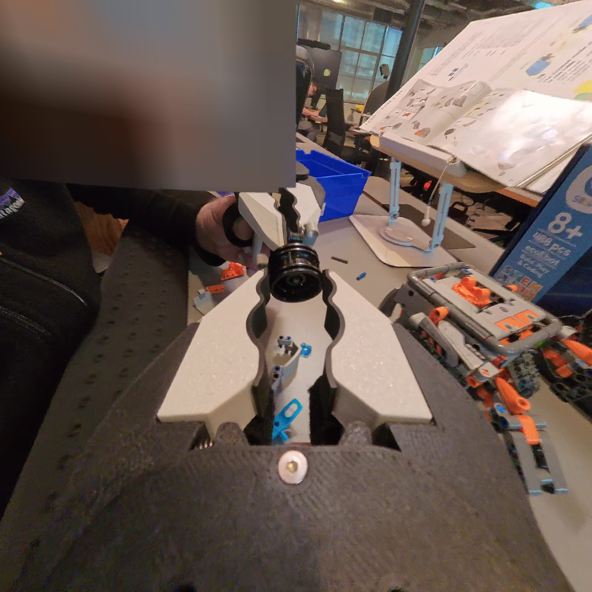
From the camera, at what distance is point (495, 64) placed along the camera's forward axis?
411mm

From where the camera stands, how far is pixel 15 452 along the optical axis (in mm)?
182

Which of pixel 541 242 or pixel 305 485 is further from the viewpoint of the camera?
pixel 541 242

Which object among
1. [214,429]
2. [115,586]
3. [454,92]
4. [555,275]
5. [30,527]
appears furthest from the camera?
[454,92]

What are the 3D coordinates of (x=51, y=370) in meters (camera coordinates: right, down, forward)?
(-0.205, 0.063, 0.208)

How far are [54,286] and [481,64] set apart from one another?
0.695 metres

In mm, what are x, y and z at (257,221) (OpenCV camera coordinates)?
(-25, -49, 164)

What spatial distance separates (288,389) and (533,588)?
223 millimetres

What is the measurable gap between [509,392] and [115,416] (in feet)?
0.666

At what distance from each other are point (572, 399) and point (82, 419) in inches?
15.02

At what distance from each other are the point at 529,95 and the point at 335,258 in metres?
0.344

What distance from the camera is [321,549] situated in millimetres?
40

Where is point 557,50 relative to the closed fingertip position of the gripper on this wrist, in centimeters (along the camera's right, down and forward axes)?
(37.1, -33.3, 20.0)

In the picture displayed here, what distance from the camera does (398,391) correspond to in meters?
0.069

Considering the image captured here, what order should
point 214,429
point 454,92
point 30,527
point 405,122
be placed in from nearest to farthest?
point 214,429, point 30,527, point 454,92, point 405,122

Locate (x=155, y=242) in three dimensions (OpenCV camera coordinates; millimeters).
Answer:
(-217, -83, 384)

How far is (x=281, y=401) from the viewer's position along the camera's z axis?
0.240 metres

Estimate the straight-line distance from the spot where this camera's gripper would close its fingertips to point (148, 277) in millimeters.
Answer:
256

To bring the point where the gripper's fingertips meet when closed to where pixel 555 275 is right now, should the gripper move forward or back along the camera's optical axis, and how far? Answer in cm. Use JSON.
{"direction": "forward", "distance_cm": 12.2}

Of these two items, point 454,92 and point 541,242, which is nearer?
point 541,242

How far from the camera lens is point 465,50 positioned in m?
0.479

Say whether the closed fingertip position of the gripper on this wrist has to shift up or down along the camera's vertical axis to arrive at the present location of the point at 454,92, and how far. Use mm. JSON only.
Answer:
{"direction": "up", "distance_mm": 331}

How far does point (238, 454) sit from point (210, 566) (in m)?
0.016

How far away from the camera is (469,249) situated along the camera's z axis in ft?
1.808

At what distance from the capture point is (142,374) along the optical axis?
0.237ft

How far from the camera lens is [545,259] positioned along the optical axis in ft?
0.921

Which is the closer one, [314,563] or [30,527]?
[314,563]
